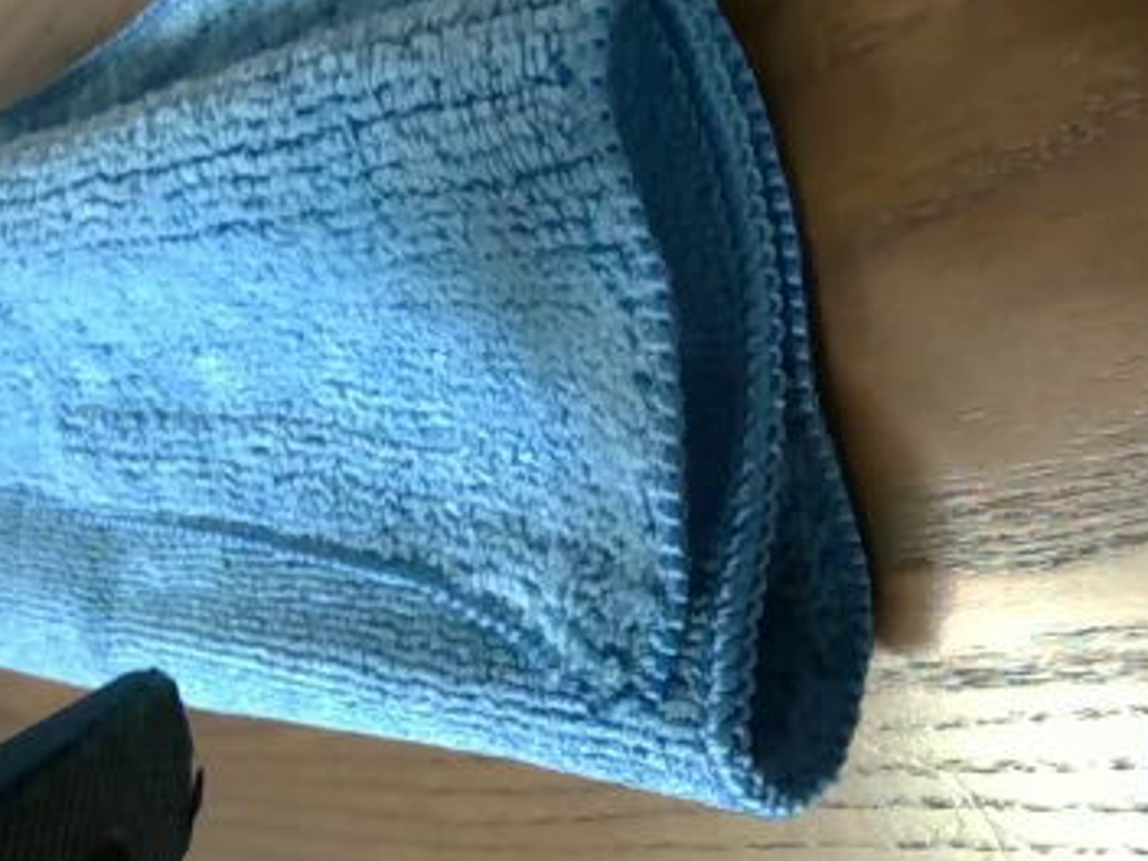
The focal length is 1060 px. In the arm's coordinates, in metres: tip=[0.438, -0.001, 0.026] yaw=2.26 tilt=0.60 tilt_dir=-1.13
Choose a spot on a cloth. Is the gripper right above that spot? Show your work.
Cloth: pixel (278, 383)
Where the gripper would land: (726, 684)
Gap right in the picture ≈ -0.078 m
Gap up in the picture ≈ 0.016 m
Picture right, in the arm's axes = (cos(yaw), sin(yaw)) = (cos(2.26), sin(2.26)) = (-0.636, 0.772)
Picture up, in the arm's axes = (-sin(yaw), cos(yaw)) = (-0.772, -0.636)
Move = gap right × picture right + gap up × picture up = -0.078 × (-0.636, 0.772) + 0.016 × (-0.772, -0.636) = (0.037, -0.070) m
New position = tip + move = (0.438, -0.001) + (0.037, -0.070) = (0.475, -0.071) m
Length of the move = √(0.037² + (-0.070)²) = 0.079 m
Lined up (within 0.02 m)? 0.079 ≥ 0.02, so no
